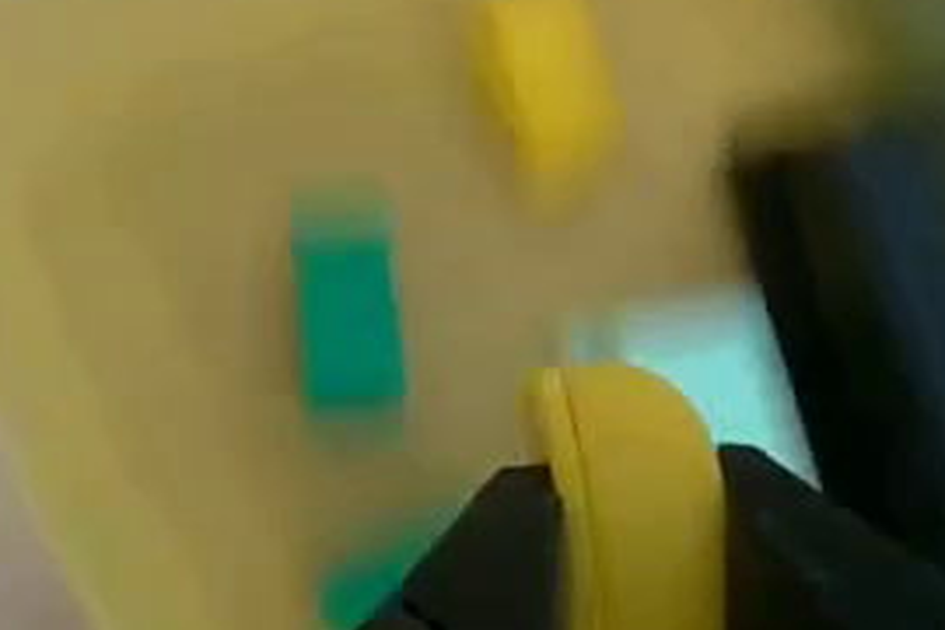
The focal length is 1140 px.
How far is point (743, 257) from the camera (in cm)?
25.3
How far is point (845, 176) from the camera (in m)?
0.223
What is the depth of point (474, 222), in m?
0.240
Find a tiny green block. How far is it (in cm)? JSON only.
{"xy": [341, 243], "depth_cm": 22.1}
